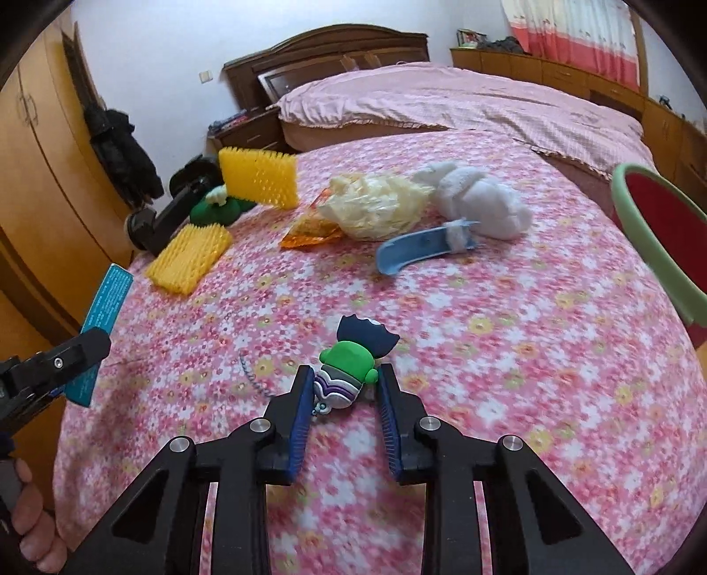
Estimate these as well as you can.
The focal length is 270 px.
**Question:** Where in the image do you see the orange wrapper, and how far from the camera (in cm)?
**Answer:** (309, 229), 20.0 cm

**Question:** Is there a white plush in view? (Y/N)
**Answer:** Y

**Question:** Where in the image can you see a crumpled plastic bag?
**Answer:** (375, 208)

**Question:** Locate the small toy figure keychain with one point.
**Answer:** (354, 354)

